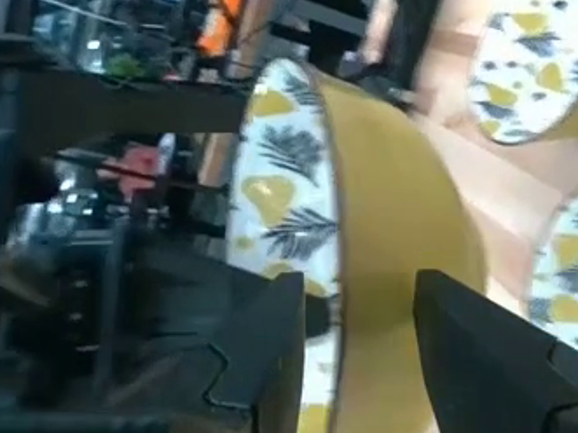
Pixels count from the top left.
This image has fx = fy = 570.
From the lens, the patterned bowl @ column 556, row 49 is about 39.1 cm away.
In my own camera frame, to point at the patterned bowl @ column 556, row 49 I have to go up.
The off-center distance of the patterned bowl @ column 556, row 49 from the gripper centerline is 15.8 cm to the right.
